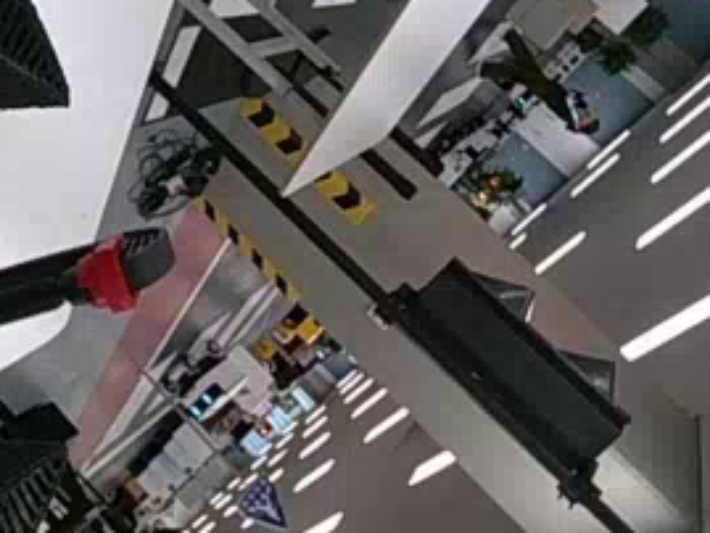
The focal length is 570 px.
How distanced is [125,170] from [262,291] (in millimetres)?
5452

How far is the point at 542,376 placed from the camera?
5.967ft

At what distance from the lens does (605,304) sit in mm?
5685

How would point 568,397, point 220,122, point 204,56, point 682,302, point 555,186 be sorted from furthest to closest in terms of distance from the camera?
1. point 555,186
2. point 682,302
3. point 220,122
4. point 204,56
5. point 568,397

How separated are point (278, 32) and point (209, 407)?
17.855ft

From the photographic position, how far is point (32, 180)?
0.542 m

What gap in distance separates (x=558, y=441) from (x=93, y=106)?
5.588ft

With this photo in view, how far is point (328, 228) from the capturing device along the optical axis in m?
2.704

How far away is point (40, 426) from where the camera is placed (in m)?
3.369

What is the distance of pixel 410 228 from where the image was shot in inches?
108.80

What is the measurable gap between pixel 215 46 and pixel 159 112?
324 millimetres

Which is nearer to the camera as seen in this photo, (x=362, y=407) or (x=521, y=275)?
(x=521, y=275)

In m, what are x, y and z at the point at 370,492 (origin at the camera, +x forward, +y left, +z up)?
(6.336, -0.157, -2.491)

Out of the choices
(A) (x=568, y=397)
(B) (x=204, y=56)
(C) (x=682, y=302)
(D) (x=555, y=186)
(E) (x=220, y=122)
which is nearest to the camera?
(A) (x=568, y=397)

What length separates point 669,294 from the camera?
480.1 cm

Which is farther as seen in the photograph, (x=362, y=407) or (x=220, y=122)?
(x=362, y=407)

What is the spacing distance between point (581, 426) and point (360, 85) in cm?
124.5

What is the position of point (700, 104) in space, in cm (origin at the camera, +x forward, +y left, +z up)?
(988.6, -546.4, 259.8)

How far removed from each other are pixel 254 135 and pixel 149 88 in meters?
0.786

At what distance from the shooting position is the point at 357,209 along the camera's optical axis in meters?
2.635

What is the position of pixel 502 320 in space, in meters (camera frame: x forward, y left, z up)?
(1.825, -0.445, -0.167)

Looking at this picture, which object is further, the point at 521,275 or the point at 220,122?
the point at 521,275

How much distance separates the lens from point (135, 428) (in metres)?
7.828
